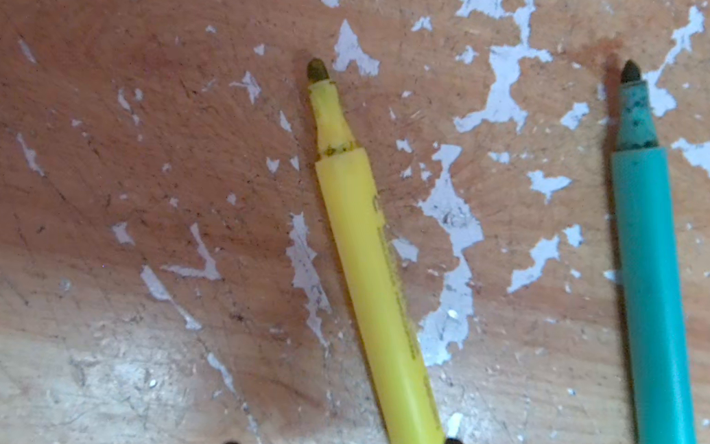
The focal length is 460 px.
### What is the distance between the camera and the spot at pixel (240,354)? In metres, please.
0.137

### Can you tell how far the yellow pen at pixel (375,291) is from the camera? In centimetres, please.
13.0

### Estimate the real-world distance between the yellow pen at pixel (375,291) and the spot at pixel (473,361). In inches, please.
1.8

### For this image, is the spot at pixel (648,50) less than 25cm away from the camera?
Yep.

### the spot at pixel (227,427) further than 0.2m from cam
Nope.

